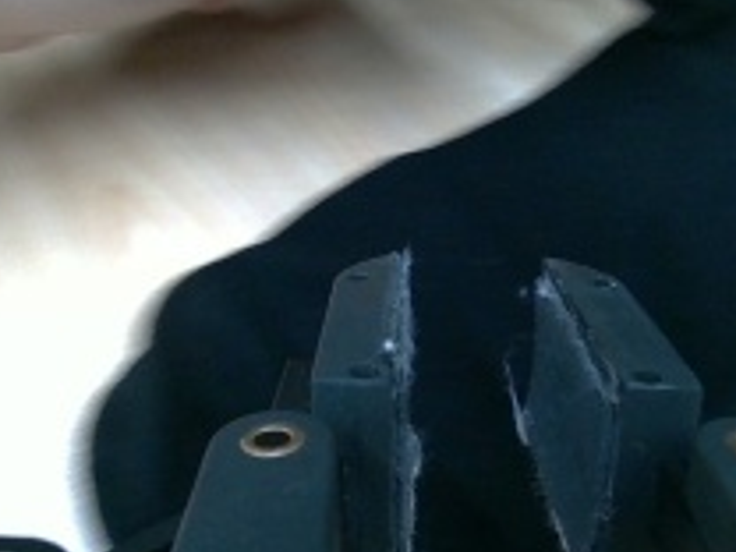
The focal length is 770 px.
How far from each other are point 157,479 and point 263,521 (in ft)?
0.282

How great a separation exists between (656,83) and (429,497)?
0.120m

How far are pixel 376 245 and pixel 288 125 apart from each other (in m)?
0.047

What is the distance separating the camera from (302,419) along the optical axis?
7.4 centimetres

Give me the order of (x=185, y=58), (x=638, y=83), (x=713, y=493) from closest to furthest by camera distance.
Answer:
(x=713, y=493) → (x=638, y=83) → (x=185, y=58)

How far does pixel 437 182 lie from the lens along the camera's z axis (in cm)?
17.9

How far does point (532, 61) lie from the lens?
7.87 inches

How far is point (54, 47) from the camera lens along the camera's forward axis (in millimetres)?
226

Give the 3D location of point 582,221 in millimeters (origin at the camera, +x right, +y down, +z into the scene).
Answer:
(47, -12, 168)

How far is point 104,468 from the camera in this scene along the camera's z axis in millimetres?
147

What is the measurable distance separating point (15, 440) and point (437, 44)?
0.140 metres

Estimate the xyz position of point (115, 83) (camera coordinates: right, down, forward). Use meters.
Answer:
(-0.069, -0.053, 0.215)

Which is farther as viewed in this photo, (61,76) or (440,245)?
(61,76)

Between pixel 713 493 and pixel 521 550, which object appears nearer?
pixel 713 493

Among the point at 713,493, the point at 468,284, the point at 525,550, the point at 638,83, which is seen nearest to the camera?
the point at 713,493

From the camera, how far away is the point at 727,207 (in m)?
0.164

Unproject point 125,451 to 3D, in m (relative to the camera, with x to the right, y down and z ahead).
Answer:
(-0.046, 0.033, 0.147)

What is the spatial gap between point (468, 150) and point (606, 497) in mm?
122

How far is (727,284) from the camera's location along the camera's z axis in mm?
153

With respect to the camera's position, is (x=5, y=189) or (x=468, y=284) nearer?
(x=468, y=284)

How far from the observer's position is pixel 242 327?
16.2 centimetres

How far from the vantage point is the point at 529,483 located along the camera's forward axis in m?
0.126

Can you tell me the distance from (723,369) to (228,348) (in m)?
0.098
